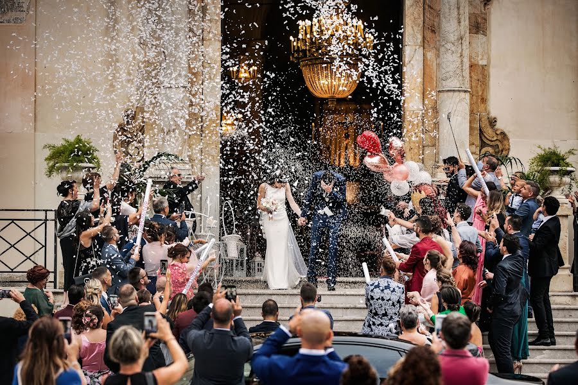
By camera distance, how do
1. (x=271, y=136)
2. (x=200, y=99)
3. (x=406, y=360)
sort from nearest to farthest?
(x=406, y=360)
(x=200, y=99)
(x=271, y=136)

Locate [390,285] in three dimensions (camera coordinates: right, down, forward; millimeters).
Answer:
(919, 838, 7609)

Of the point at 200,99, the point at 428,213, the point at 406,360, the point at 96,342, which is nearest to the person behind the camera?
the point at 406,360

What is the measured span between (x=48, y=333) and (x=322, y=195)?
22.2 feet

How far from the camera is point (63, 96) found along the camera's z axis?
556 inches

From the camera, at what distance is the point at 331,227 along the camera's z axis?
443 inches

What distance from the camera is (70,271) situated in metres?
10.4

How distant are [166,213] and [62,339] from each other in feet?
18.4

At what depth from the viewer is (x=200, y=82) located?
13883 millimetres

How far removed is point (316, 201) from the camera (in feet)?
36.9

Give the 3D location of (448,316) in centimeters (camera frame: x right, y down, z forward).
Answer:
(94, 73, 497)

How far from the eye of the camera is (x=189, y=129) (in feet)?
45.2

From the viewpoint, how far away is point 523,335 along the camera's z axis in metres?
9.21

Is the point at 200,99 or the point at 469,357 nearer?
the point at 469,357

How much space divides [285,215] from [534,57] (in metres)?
5.91

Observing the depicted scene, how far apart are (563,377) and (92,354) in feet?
11.8

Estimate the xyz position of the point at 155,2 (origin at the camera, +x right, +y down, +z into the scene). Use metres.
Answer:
(-2.16, -3.09, 13.66)

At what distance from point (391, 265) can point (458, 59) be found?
722cm

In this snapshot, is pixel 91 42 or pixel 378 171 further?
pixel 91 42

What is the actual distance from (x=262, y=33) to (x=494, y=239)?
38.4 feet

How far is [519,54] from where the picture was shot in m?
14.7

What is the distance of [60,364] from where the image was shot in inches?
188

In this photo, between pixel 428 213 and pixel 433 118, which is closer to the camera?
pixel 428 213
